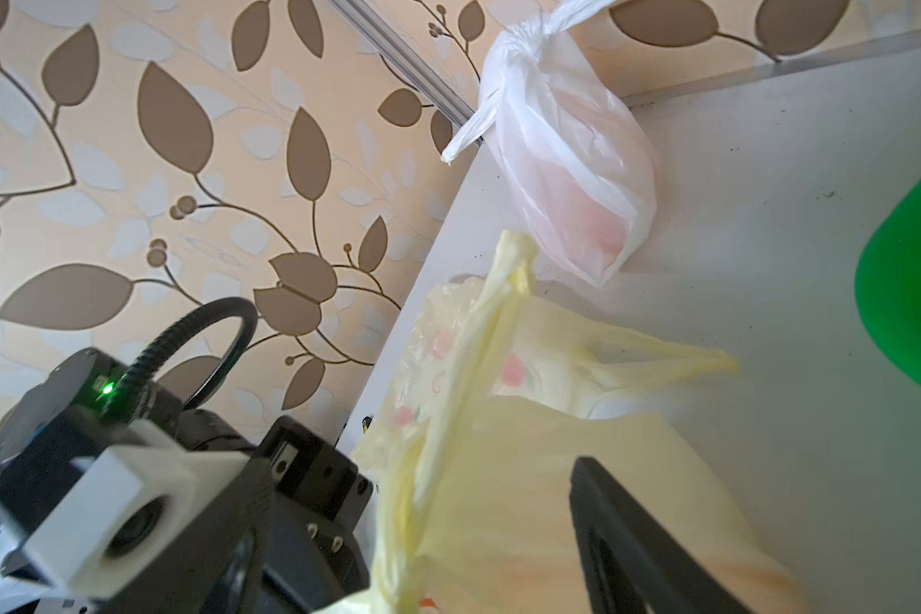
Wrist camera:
The lateral and vertical move bringing the gripper in line with the white bag at x=569, y=145 is 0.14m to the right and 0.02m up.
The fingertips would draw even with the white bag at x=569, y=145 after a forward move of 0.32m.
